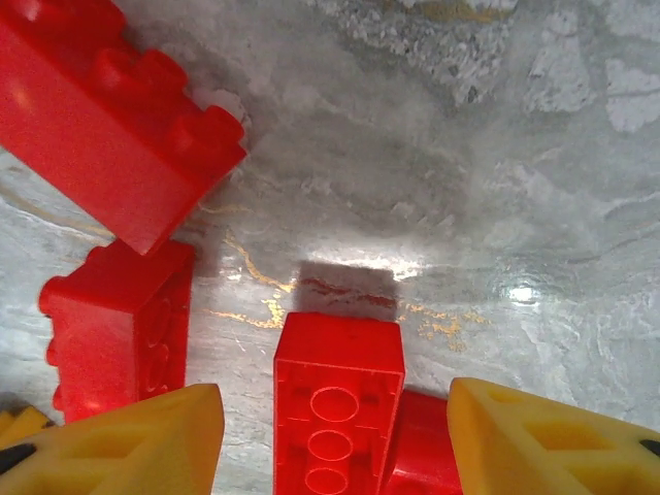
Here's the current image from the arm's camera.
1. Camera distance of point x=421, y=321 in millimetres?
117 mm
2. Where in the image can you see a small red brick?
x=335, y=392
